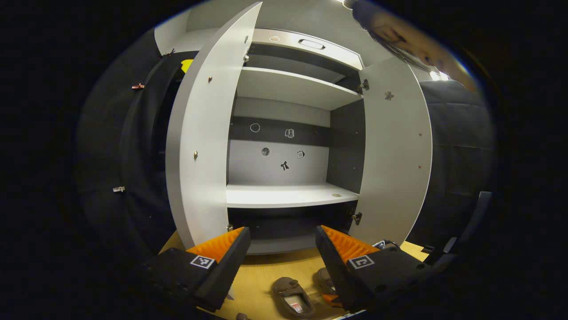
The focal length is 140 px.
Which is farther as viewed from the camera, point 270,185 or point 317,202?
point 270,185

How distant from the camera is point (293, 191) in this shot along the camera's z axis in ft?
1.663

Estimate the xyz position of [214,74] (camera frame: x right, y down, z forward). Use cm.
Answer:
(-8.6, -12.5, 12.8)

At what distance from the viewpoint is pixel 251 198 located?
399 mm

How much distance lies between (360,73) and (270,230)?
0.834m

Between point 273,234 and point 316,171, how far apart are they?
1.295 ft

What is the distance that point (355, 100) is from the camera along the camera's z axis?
19.44 inches

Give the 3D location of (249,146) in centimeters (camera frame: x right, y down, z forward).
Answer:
(-15.4, -8.8, 61.4)

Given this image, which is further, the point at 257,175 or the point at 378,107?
the point at 257,175

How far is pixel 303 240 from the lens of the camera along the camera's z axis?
0.446 meters

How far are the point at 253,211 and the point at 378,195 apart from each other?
538mm

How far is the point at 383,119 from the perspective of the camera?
1.193ft

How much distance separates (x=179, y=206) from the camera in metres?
0.095

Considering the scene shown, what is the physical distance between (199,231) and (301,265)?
50.1 centimetres

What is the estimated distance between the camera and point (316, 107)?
0.660 metres

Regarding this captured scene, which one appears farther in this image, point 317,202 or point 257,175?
point 257,175

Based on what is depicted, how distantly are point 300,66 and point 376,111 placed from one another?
15.83 inches

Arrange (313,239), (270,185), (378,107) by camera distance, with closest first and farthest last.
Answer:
(378,107), (313,239), (270,185)

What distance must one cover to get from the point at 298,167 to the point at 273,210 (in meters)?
0.265

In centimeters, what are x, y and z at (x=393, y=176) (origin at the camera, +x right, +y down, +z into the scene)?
(32.6, 4.5, 33.2)

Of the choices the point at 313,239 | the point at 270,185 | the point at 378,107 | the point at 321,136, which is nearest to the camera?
the point at 378,107

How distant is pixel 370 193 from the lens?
0.417m

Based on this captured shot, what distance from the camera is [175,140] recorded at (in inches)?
3.48
